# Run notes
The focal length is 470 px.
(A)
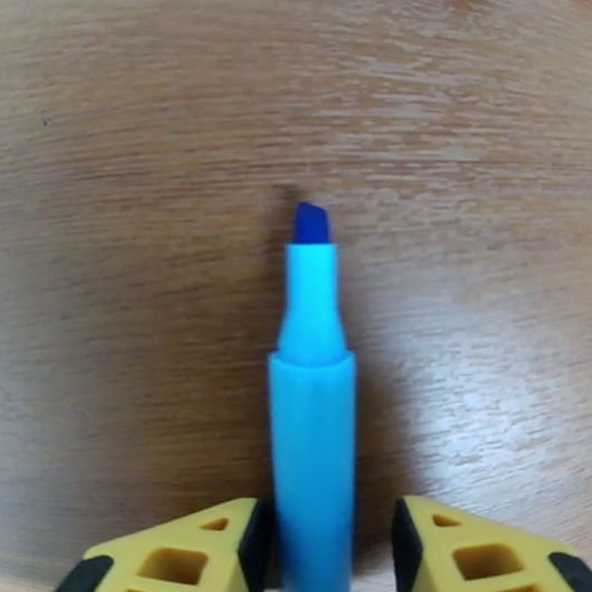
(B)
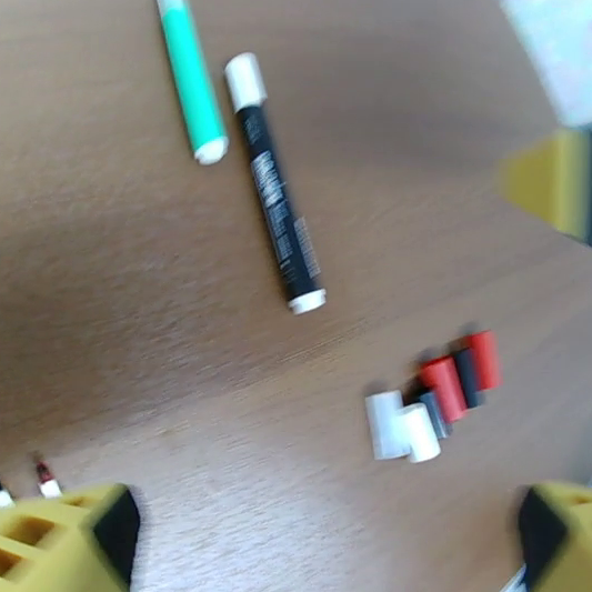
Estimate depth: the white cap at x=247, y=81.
23.7 centimetres
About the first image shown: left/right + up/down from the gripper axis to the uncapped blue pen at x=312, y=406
left by 0.6 centimetres, then up by 3.3 centimetres
